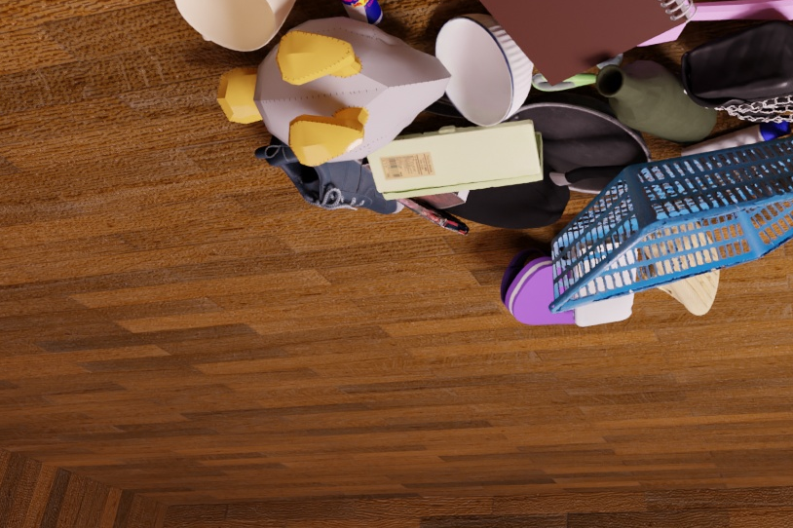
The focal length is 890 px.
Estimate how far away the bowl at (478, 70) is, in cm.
93.5
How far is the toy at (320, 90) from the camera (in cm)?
90.7
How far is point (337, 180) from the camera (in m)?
1.088
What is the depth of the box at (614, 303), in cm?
132.4
